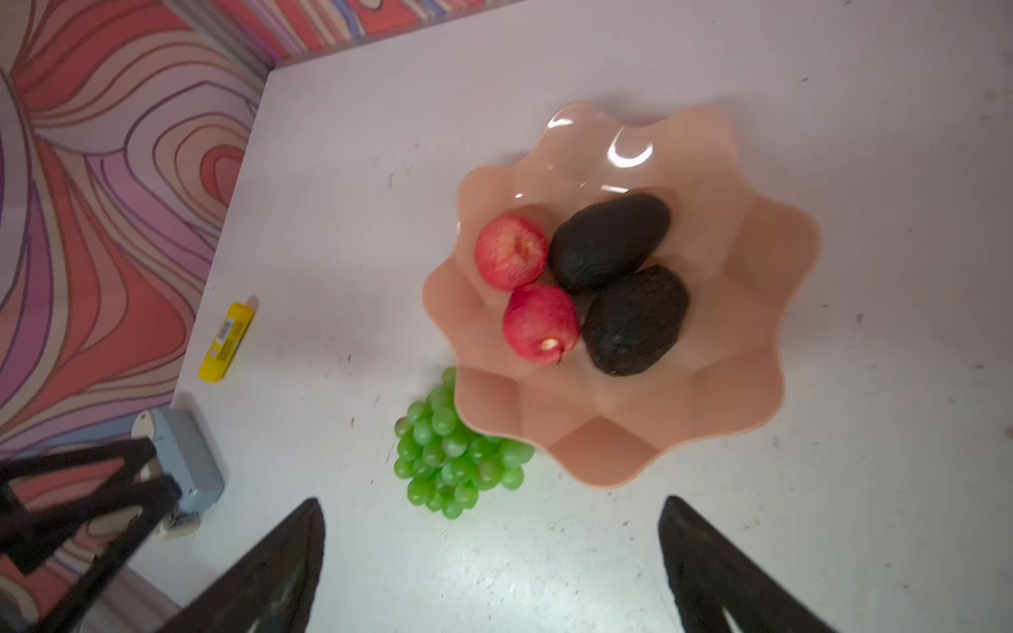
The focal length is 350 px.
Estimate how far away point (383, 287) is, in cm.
39.4
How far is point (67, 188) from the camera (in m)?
0.439
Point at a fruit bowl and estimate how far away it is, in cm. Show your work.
Position in the image: (740, 245)
Edges: (569, 472), (658, 122)
Apparent span = sqrt((658 - 569)**2 + (472 - 122)**2) = 361 px
True span ~ 23.9 cm
Depth = focal length * true span / apparent span = 350 * 23.9 / 361 = 23.2 cm
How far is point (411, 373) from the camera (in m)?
0.356
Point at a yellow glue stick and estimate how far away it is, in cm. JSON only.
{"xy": [212, 370], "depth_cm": 44.8}
